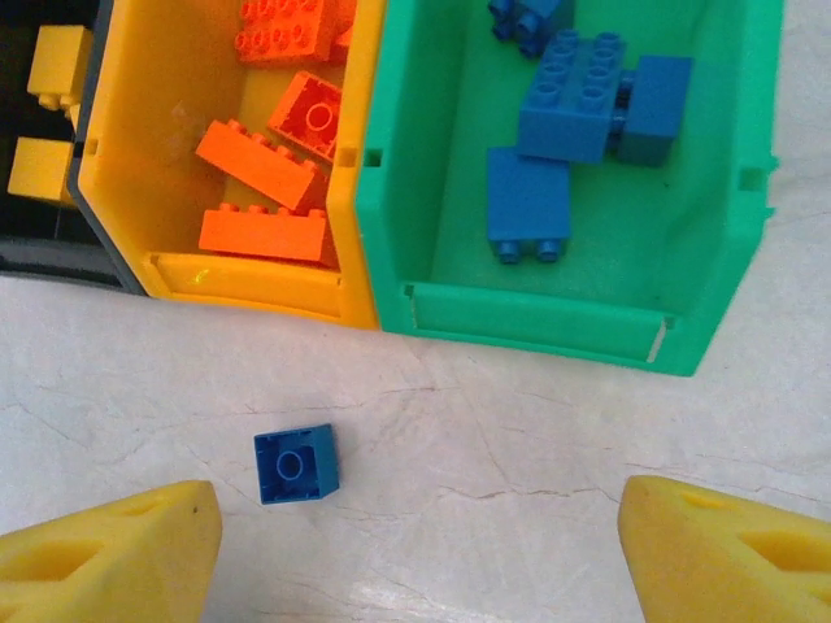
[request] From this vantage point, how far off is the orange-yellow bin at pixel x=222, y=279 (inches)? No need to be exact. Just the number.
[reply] 9
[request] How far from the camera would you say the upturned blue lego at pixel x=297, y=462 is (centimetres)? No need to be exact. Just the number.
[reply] 24
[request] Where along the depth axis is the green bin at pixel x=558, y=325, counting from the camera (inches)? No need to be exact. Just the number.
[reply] 7
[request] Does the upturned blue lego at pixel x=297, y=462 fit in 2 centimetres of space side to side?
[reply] no
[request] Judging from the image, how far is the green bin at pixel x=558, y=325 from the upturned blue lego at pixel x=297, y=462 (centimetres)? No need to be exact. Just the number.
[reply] 14
